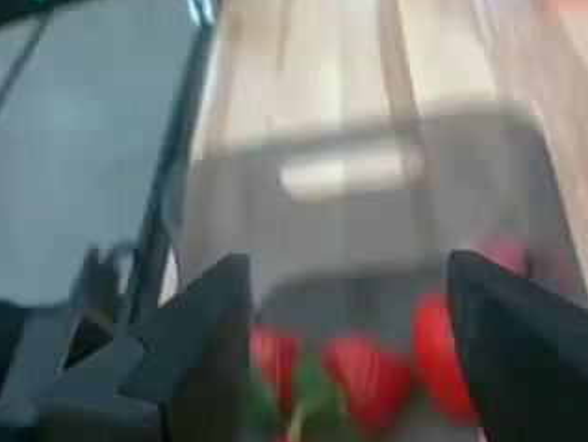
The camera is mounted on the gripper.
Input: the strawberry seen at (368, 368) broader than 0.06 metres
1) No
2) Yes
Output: 1)
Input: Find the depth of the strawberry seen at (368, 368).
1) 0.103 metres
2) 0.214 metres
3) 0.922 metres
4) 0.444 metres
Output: 2)
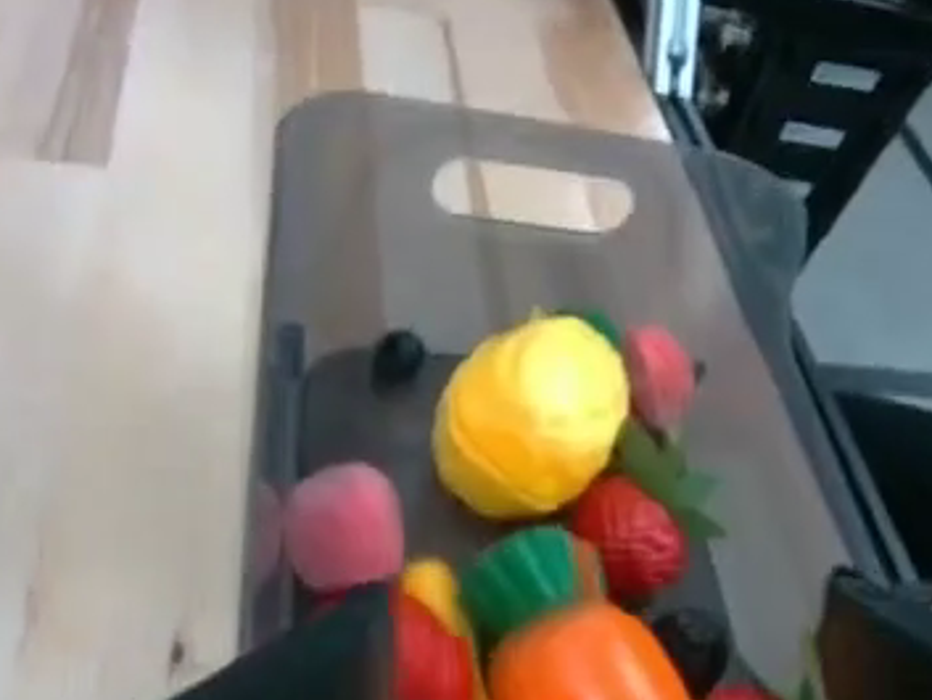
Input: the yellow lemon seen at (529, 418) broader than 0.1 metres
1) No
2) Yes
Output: 1)
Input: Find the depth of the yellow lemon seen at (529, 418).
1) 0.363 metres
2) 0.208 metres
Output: 2)
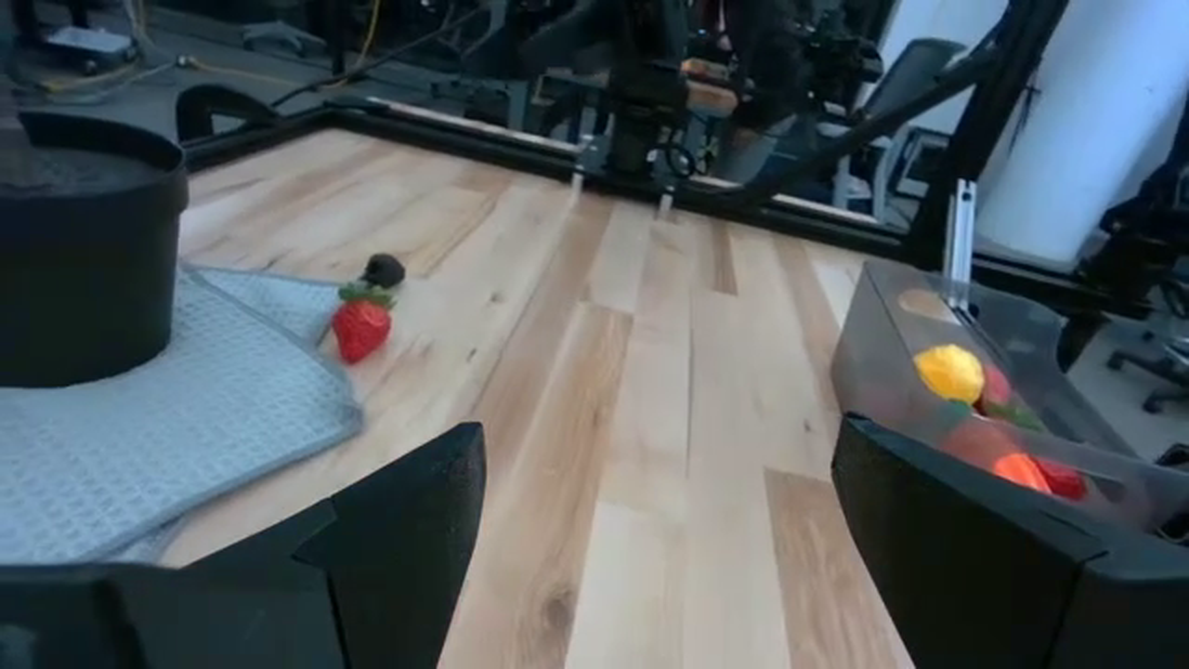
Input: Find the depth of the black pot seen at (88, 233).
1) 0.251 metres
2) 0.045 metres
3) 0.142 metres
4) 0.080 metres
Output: 1)
